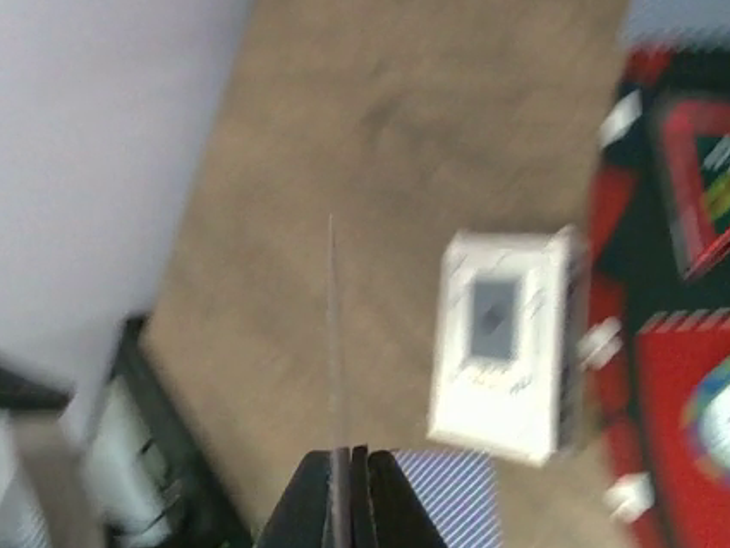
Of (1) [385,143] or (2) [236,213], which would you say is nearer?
(1) [385,143]

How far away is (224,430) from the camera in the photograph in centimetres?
50.1

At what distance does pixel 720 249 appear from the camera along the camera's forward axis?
246mm

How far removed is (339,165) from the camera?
1.414ft

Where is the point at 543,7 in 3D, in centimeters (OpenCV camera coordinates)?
(8.7, -12.9, 32.3)

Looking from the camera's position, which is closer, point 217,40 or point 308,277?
point 308,277

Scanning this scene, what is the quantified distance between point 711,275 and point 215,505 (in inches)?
14.51

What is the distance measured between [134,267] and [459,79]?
1.414 feet

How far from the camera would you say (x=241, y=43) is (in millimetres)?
552

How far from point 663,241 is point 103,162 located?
1.642 ft

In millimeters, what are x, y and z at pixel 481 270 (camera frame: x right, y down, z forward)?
(53, -2, 309)

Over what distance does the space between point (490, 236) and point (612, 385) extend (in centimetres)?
9.4

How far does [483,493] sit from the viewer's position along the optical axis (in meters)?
0.319

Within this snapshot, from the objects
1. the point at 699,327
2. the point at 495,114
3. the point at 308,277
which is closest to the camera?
the point at 699,327

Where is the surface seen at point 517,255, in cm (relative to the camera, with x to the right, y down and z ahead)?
(6.7, -0.8, 29.6)

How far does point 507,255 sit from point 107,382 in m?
0.524

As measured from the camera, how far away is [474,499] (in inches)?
12.67

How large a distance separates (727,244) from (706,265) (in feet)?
0.034

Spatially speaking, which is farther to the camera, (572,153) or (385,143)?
(385,143)

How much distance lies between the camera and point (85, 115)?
0.574 metres

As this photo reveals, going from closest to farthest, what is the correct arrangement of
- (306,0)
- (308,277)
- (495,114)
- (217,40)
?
1. (495,114)
2. (308,277)
3. (306,0)
4. (217,40)

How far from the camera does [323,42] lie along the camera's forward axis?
18.15 inches

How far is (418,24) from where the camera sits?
1.280 ft
